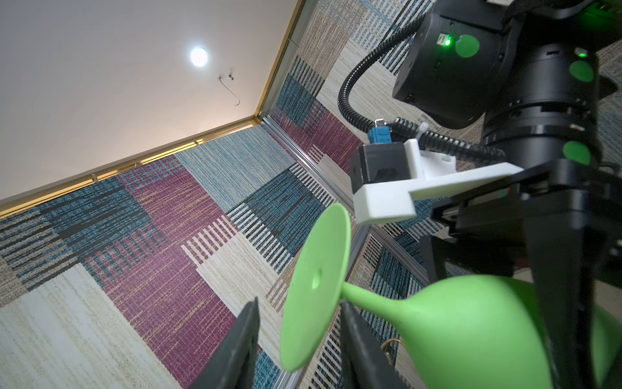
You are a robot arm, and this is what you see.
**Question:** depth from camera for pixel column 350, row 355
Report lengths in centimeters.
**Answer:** 7.9

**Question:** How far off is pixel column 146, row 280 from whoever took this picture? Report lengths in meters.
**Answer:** 0.432

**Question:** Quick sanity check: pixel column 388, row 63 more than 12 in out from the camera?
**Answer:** yep

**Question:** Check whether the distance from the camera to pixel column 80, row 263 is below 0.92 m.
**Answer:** yep

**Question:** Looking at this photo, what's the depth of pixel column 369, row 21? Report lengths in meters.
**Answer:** 0.608

